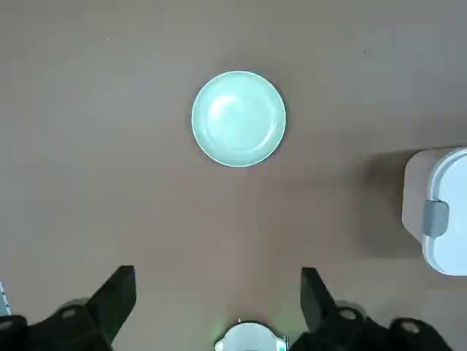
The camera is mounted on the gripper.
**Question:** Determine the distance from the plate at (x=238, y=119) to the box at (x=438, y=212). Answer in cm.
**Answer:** 41.3 cm

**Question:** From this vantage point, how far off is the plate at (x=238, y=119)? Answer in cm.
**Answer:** 61.7 cm

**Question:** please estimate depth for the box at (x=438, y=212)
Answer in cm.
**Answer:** 48.6 cm

